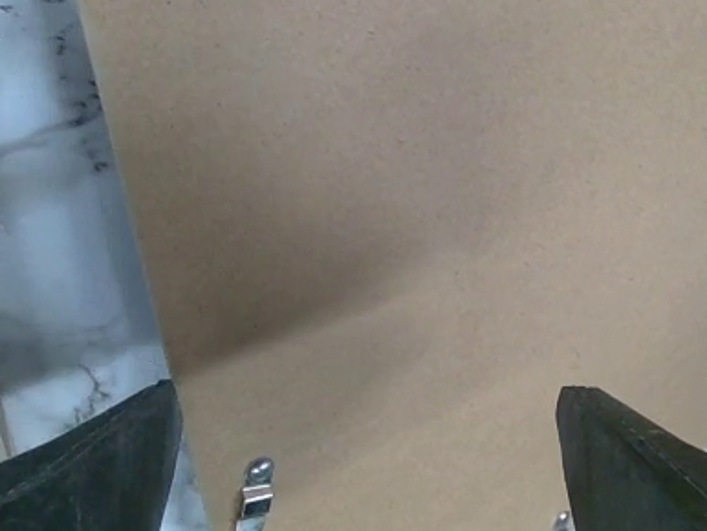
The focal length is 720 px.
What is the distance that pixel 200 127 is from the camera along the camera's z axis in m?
0.139

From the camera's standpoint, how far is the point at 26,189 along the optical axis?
13.9 cm

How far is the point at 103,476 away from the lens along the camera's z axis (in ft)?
0.353

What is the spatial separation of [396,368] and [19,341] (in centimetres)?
9.1

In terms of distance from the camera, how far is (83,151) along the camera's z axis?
14.1cm

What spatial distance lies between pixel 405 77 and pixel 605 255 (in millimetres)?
96

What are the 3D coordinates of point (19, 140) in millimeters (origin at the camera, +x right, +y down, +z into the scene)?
(-60, -22, 135)

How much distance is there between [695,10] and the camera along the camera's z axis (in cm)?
18.7

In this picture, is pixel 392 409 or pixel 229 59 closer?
pixel 229 59

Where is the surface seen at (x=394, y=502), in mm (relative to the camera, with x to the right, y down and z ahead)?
(13, 75, 221)

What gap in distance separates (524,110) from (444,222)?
33 mm

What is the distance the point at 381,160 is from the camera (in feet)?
0.530

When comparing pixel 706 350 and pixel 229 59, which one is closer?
pixel 229 59

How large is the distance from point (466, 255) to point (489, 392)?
54 mm

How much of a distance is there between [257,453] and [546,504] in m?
0.140

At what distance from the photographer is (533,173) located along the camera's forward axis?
18.5 cm

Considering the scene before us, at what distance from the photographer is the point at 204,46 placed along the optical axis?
133 mm

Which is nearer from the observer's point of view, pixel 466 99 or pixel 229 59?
pixel 229 59

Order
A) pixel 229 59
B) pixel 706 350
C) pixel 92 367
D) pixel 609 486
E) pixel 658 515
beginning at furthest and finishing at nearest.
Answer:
pixel 706 350 → pixel 92 367 → pixel 229 59 → pixel 609 486 → pixel 658 515

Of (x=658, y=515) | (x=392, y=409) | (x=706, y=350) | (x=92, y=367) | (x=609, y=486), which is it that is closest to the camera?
(x=658, y=515)

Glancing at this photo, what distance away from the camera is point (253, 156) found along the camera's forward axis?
0.482 feet

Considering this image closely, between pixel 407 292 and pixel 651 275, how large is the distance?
0.098 metres

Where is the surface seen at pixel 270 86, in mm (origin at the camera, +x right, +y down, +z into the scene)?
(-16, -34, 142)
